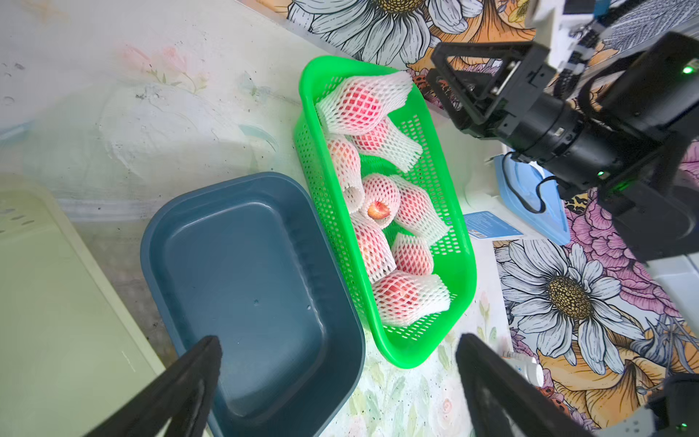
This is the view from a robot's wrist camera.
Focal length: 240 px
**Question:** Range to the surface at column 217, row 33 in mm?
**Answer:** 328

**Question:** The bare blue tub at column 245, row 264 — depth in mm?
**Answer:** 284

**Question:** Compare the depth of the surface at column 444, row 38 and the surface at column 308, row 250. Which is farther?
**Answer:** surface at column 444, row 38

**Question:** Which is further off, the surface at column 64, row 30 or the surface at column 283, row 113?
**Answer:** surface at column 283, row 113

